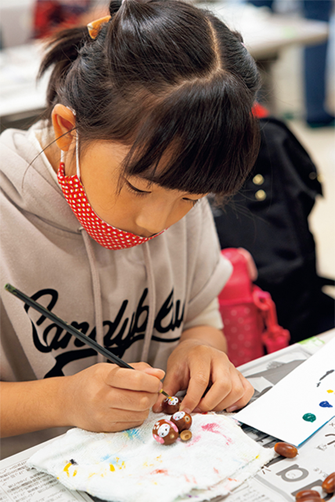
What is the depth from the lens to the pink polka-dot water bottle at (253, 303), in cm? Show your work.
Edges: (222, 250), (263, 355)
True size parallel to the image plane: about 26.1 cm
Size in the image = sqrt((263 - 222)^2 + (355 - 250)^2) = 113 px
Focal length: about 520 px
Distance from the camera = focal length * true size / size in the image = 520 * 26.1 / 113 = 120.1 cm
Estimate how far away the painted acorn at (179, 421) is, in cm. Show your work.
Edges: (176, 412), (189, 429)
True size parallel to the image plane: about 2.6 cm
Size in the image = sqrt((189 - 176)^2 + (429 - 412)^2) = 21 px
Distance from the camera = focal length * true size / size in the image = 520 * 2.6 / 21 = 64.4 cm
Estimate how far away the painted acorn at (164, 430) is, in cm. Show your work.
Edges: (152, 432), (178, 432)
True size parallel to the image plane: about 3.0 cm
Size in the image = 178 - 152 = 26 px
Distance from the camera = focal length * true size / size in the image = 520 * 3.0 / 26 = 60.0 cm
